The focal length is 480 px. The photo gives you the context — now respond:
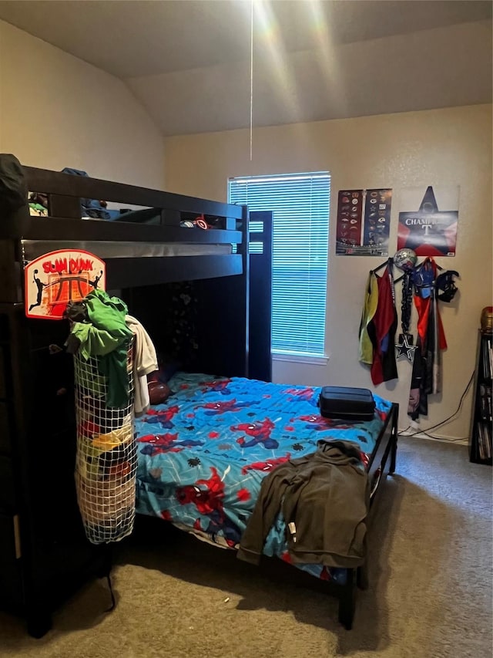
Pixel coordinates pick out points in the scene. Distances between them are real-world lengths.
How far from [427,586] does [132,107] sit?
3843mm

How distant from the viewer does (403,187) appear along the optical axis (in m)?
3.68

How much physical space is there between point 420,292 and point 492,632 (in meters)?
2.35

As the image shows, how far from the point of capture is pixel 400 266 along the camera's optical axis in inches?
147

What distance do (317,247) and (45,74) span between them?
234 cm

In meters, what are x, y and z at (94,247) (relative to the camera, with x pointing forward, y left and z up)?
(2.02, 0.64, 0.34)

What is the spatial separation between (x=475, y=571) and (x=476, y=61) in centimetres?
300

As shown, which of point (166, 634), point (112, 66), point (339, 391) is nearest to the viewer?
point (166, 634)

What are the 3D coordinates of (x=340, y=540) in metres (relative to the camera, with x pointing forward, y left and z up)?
(1.85, -0.36, -0.81)

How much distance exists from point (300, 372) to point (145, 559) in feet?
7.49

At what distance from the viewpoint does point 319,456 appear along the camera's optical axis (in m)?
2.26

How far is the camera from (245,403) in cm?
313

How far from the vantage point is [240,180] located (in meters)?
4.26

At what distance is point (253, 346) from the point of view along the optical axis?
3.99 meters

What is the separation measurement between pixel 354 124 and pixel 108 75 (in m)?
1.90

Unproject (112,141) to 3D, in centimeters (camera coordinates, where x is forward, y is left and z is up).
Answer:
(372, 103, 144)

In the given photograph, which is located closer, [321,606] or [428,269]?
[321,606]

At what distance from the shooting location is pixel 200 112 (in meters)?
3.99

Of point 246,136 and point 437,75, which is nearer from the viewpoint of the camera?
point 437,75

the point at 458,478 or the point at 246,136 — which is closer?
the point at 458,478

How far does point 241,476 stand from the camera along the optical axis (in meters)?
2.15

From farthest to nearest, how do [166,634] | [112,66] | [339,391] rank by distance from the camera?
[112,66]
[339,391]
[166,634]

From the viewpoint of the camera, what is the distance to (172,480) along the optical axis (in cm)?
219
